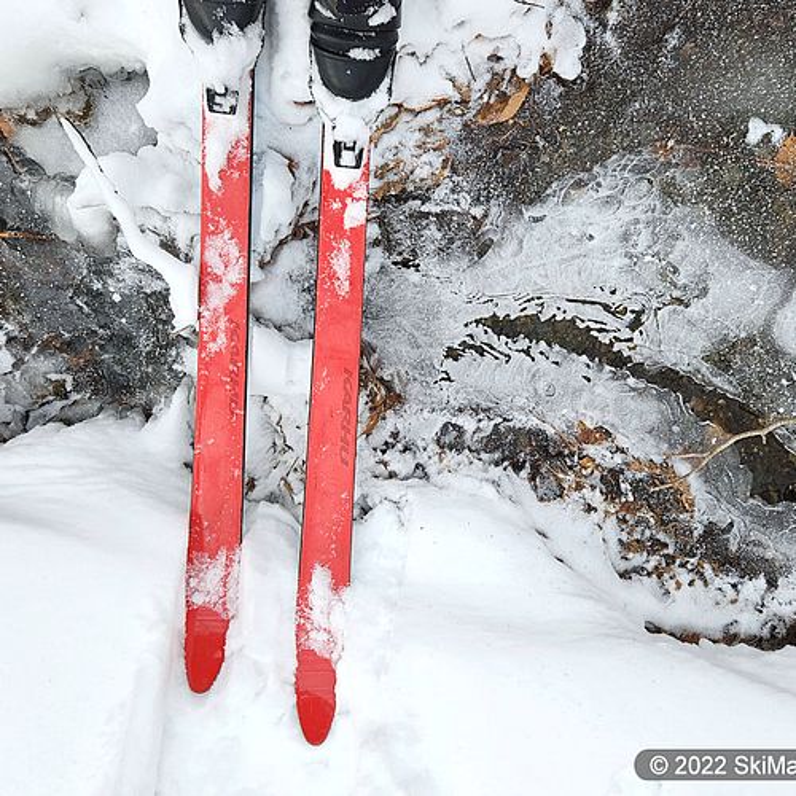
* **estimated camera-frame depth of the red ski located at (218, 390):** 1.5 meters
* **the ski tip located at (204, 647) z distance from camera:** 1.5 meters
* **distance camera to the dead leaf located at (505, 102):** 1.5 meters
